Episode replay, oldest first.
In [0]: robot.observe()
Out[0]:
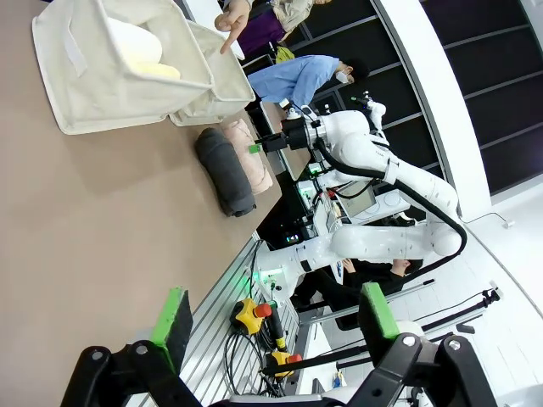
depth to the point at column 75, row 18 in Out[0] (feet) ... 0.9
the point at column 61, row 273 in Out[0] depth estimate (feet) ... 0.9
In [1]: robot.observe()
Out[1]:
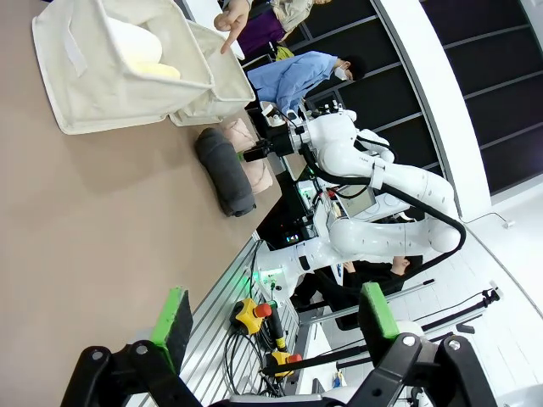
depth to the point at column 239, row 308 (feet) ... 2.8
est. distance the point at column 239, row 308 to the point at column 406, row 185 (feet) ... 1.9
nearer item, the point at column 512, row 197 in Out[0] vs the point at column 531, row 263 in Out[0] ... point at column 531, row 263 in Out[0]
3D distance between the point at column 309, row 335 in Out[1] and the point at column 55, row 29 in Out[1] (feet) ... 4.2
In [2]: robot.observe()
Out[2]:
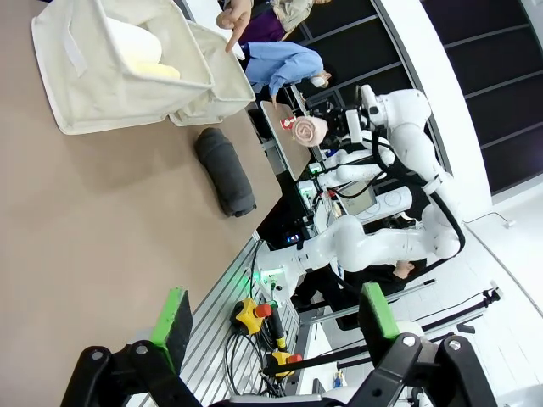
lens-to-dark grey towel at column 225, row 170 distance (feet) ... 2.2
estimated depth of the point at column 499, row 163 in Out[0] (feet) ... 11.4
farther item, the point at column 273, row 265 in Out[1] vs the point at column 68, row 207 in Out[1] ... point at column 273, row 265 in Out[1]
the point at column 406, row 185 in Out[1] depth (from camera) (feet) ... 2.4
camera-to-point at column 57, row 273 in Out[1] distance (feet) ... 0.9
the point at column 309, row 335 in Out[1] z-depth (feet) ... 4.0
